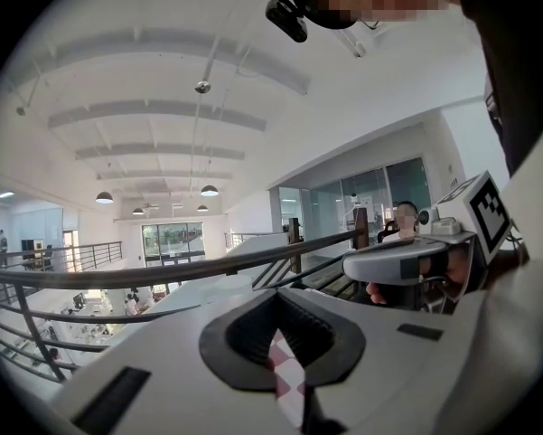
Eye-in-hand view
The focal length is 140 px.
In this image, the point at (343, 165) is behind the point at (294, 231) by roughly 2.1 feet.
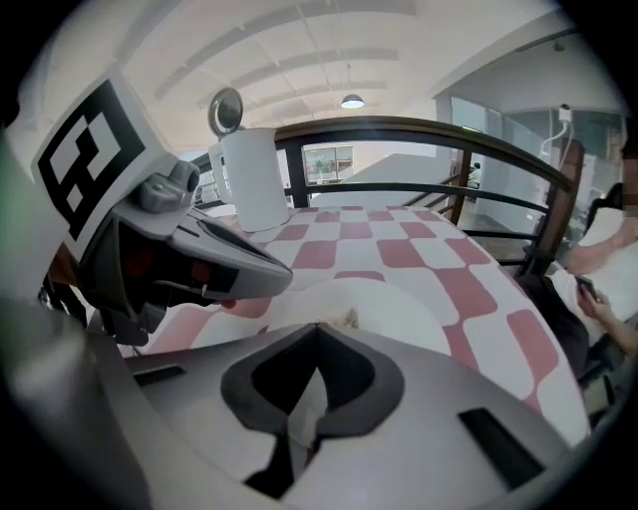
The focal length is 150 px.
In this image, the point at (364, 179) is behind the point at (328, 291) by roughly 5.5 feet.
